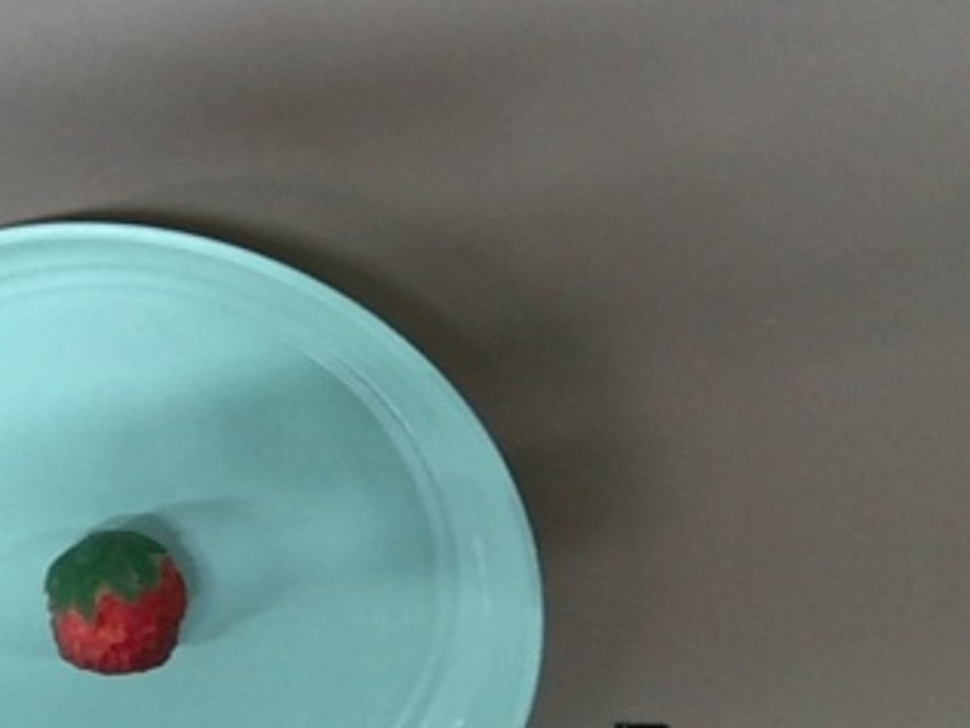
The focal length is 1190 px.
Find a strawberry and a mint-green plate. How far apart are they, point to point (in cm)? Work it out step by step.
Strawberry: pixel (115, 591), depth: about 26.4 cm
Mint-green plate: pixel (10, 391), depth: about 27.6 cm
Offset across the image: about 5.1 cm
Depth offset = 27.6 - 26.4 = 1.2 cm
Distance = sqrt(offset across the image^2 + depth offset^2) = sqrt(5.1^2 + 1.2^2) = 5.2 cm
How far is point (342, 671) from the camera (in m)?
0.297
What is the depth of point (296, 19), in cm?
25.6
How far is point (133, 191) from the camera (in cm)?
26.7
